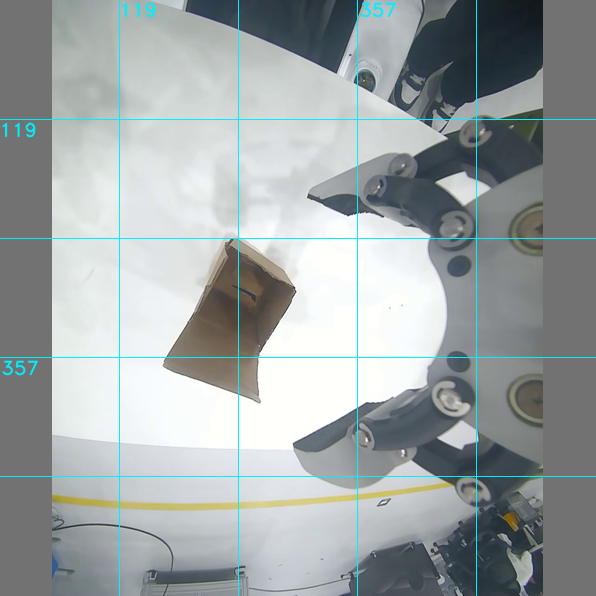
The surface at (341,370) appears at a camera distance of 41 cm.
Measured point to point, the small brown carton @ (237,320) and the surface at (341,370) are 22 cm apart.
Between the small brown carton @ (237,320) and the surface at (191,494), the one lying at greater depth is the surface at (191,494).
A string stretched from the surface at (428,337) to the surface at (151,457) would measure 160 cm.
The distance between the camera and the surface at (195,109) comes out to 23 cm.
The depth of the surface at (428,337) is 42 cm.
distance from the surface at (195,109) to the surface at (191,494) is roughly 202 cm
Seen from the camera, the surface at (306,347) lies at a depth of 37 cm.
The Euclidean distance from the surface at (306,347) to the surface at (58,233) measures 36 cm.
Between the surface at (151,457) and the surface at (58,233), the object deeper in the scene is the surface at (151,457).
